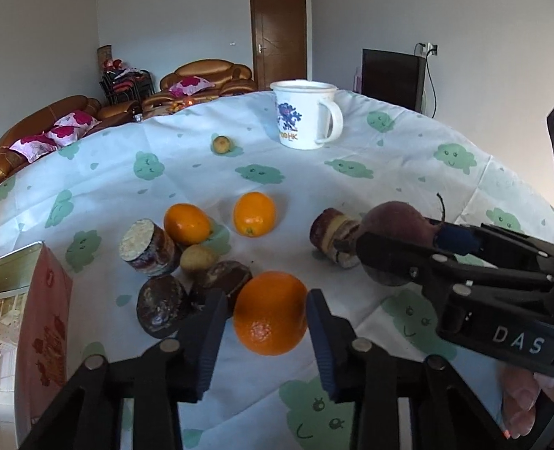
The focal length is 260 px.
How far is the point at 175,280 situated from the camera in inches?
5.90

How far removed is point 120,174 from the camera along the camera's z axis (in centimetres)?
31.8

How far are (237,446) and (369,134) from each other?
16.95 inches

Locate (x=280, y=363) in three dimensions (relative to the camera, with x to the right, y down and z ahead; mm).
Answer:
(2, 80, 133)

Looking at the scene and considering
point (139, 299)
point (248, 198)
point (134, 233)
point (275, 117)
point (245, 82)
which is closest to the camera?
point (139, 299)

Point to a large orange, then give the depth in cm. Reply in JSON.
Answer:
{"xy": [271, 314], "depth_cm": 11.7}

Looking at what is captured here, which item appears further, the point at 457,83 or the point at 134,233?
the point at 457,83

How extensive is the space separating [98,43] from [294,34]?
3333 millimetres

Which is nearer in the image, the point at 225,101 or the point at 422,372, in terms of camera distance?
the point at 422,372

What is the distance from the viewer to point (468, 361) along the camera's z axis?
119 millimetres

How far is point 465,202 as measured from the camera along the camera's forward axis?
0.858ft

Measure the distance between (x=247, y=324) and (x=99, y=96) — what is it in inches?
176.79

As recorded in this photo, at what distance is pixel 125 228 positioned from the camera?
0.754 feet

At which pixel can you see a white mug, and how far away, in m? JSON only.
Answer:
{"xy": [307, 116], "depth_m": 0.340}

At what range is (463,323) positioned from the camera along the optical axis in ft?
0.21

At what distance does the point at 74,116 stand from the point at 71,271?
3.04m

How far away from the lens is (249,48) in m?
3.40

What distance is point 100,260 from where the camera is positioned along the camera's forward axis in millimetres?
195

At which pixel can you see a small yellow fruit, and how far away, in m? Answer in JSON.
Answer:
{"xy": [197, 257], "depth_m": 0.175}

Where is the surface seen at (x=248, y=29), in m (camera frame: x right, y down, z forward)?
(-0.408, -3.091, 3.205)
